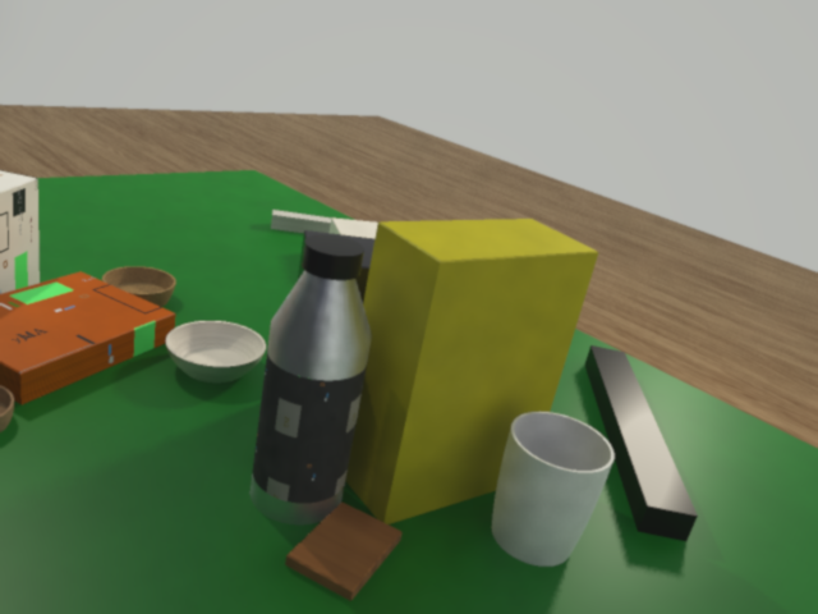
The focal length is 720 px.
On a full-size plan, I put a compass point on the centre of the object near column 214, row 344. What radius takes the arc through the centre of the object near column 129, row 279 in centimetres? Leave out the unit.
12.8

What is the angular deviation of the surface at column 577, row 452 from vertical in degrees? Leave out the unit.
2

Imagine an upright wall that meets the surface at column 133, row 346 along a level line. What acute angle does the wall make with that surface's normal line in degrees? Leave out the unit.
90

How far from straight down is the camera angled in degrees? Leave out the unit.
67

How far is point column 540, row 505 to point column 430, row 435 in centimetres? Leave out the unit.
6.9

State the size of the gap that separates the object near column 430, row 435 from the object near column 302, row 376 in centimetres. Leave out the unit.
0.6

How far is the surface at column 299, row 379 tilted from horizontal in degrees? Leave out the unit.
89

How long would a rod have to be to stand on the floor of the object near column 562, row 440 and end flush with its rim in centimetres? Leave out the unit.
6.0

